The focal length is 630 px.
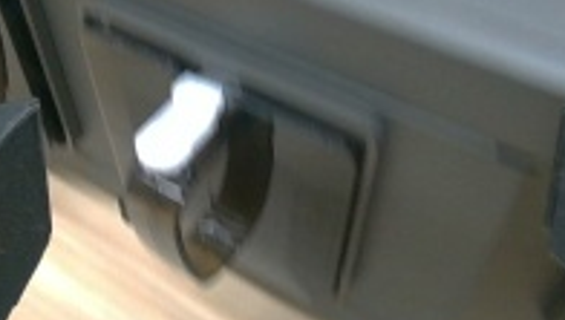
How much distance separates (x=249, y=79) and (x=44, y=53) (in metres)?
0.078

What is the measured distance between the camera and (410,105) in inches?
4.85

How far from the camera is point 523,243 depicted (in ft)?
0.455

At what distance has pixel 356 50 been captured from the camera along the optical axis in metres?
0.121

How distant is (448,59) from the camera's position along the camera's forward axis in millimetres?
112

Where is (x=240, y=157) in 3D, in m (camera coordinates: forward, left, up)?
(0.146, 0.010, 0.001)

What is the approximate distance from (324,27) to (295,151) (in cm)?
3.3

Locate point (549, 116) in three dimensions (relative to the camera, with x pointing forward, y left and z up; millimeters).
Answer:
(97, -40, 7)

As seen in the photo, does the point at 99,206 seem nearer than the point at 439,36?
No

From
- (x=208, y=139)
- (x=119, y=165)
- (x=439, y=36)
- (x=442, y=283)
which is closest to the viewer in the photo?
(x=439, y=36)

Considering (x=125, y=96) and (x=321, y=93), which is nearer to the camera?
(x=321, y=93)

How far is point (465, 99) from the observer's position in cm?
11.6

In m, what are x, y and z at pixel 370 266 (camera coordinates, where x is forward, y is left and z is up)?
(0.168, -0.022, -0.027)

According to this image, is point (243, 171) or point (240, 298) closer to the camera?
point (243, 171)

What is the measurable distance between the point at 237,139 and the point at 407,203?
4.0cm

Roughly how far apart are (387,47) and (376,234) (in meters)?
0.055

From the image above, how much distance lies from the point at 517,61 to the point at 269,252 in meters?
0.108

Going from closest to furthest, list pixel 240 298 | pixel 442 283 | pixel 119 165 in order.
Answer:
1. pixel 442 283
2. pixel 119 165
3. pixel 240 298

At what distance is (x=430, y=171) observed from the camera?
0.431 ft

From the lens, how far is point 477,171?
0.411 feet

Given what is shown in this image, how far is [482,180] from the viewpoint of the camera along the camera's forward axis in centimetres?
12.6

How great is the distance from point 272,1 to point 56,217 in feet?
0.495

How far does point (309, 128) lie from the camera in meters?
0.136
